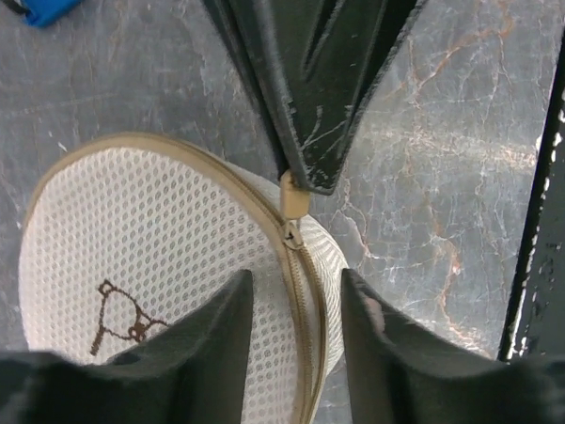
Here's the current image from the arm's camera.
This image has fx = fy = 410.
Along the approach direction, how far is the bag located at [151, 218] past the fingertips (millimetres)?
approximately 27 millimeters
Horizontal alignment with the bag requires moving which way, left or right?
left
